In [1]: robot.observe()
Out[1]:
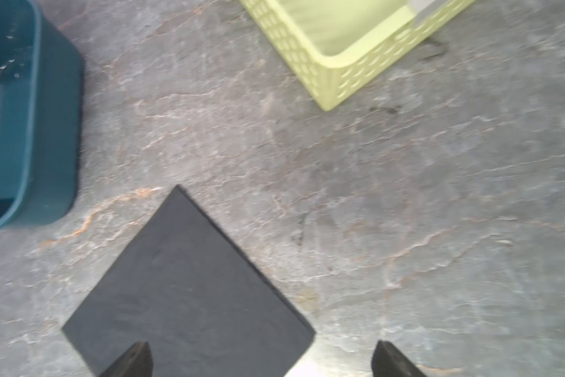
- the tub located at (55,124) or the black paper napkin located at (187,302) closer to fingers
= black paper napkin
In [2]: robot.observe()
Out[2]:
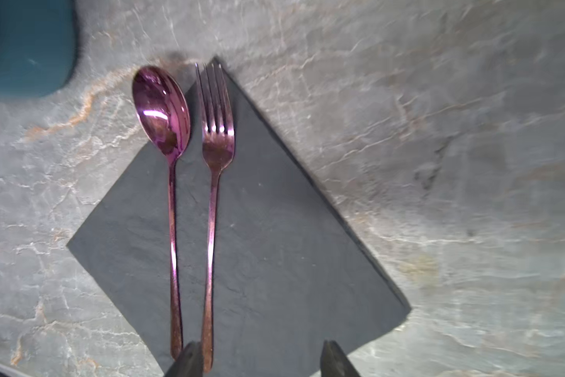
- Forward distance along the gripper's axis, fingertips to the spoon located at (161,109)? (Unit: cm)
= 11.3
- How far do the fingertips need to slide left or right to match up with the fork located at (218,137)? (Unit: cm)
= left 2.7
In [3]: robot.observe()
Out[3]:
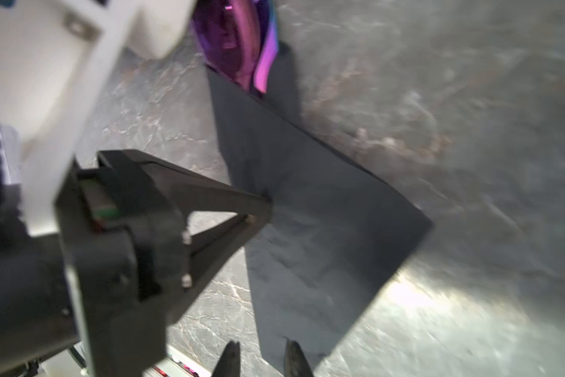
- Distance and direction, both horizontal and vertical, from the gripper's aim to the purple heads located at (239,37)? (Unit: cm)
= left 1.0, then up 10.2
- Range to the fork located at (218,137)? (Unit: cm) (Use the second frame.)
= 17.4
